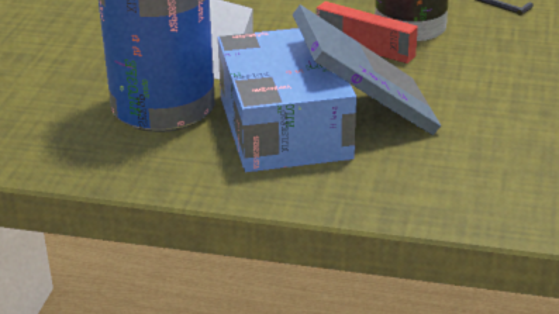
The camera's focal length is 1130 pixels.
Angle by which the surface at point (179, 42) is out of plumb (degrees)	0 deg
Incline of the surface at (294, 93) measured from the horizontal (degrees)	0 deg
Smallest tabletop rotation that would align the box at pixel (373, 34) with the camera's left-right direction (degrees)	32 deg
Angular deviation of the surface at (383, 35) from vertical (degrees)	0 deg
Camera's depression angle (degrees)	33 deg
